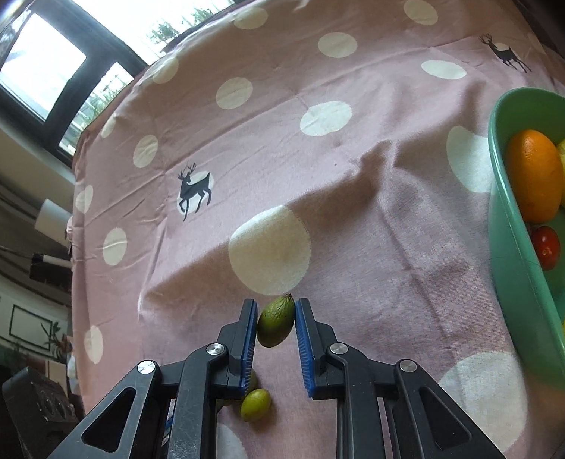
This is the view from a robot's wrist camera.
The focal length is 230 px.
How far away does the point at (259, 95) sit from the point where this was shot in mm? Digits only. 320
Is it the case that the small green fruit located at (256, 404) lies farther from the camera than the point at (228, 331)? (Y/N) Y
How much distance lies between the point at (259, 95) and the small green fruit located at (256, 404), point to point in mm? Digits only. 386
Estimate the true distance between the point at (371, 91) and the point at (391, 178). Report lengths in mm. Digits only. 174
